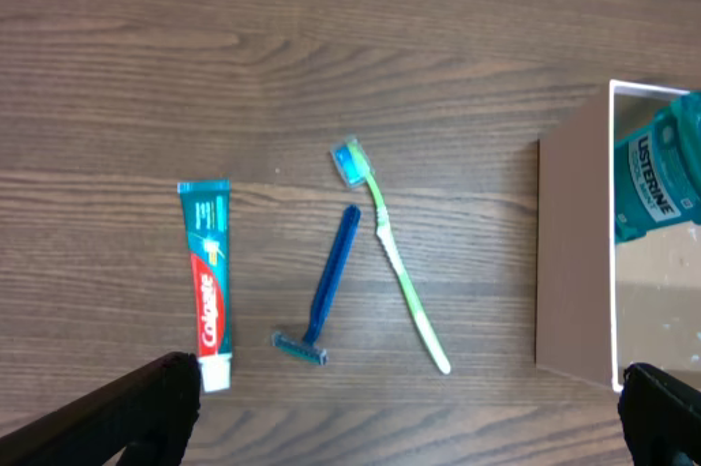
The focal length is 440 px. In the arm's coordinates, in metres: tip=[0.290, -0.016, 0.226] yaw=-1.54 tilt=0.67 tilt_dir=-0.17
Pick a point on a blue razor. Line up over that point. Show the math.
Blue razor: pixel (302, 349)
Going straight down, the gripper lands at: (356, 331)
Gap right in the picture: about -0.037 m
Gap up in the picture: about -0.012 m
Picture right, in the arm's axes = (cos(yaw), sin(yaw)) = (cos(-1.54), sin(-1.54)) = (0.031, -1.000)
Picture up, in the arm's axes = (-sin(yaw), cos(yaw)) = (1.000, 0.031)
Move = gap right * picture right + gap up * picture up = -0.037 * (0.031, -1.000) + (-0.012) * (1.000, 0.031) = (-0.013, 0.037) m
Goal = tip + move = (0.290, -0.016) + (-0.013, 0.037) = (0.277, 0.021) m
Length of the move = sqrt((-0.013)^2 + 0.037^2) = 0.039 m
Lined up before the move (within 0.02 m)? 0.039 >= 0.02, so no
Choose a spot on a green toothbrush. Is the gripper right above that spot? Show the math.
Green toothbrush: pixel (349, 158)
Going straight down, the gripper lands at: (356, 331)
Gap right in the picture: about -0.009 m
Gap up in the picture: about 0.127 m
Picture right, in the arm's axes = (cos(yaw), sin(yaw)) = (cos(-1.54), sin(-1.54)) = (0.031, -1.000)
Picture up, in the arm's axes = (-sin(yaw), cos(yaw)) = (1.000, 0.031)
Move = gap right * picture right + gap up * picture up = -0.009 * (0.031, -1.000) + 0.127 * (1.000, 0.031) = (0.127, 0.013) m
Goal = tip + move = (0.290, -0.016) + (0.127, 0.013) = (0.417, -0.003) m
Length of the move = sqrt(0.127^2 + 0.013^2) = 0.128 m
Lined up (within 0.02 m)? 0.128 >= 0.02, so no
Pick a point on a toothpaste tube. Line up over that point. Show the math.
Toothpaste tube: pixel (205, 195)
Going straight down, the gripper lands at: (356, 331)
Gap right in the picture: about -0.111 m
Gap up in the picture: about 0.095 m
Picture right, in the arm's axes = (cos(yaw), sin(yaw)) = (cos(-1.54), sin(-1.54)) = (0.031, -1.000)
Picture up, in the arm's axes = (-sin(yaw), cos(yaw)) = (1.000, 0.031)
Move = gap right * picture right + gap up * picture up = -0.111 * (0.031, -1.000) + 0.095 * (1.000, 0.031) = (0.092, 0.114) m
Goal = tip + move = (0.290, -0.016) + (0.092, 0.114) = (0.382, 0.098) m
Length of the move = sqrt(0.092^2 + 0.114^2) = 0.146 m
Lined up before the move (within 0.02 m)? 0.146 >= 0.02, so no
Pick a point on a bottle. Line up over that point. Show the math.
Bottle: pixel (693, 160)
Going straight down, the gripper lands at: (356, 331)
Gap right in the picture: about 0.177 m
Gap up in the picture: about 0.098 m
Picture right, in the arm's axes = (cos(yaw), sin(yaw)) = (cos(-1.54), sin(-1.54)) = (0.031, -1.000)
Picture up, in the arm's axes = (-sin(yaw), cos(yaw)) = (1.000, 0.031)
Move = gap right * picture right + gap up * picture up = 0.177 * (0.031, -1.000) + 0.098 * (1.000, 0.031) = (0.103, -0.174) m
Goal = tip + move = (0.290, -0.016) + (0.103, -0.174) = (0.393, -0.190) m
Length of the move = sqrt(0.103^2 + (-0.174)^2) = 0.202 m
Lined up before the move (within 0.02 m)? 0.202 >= 0.02, so no
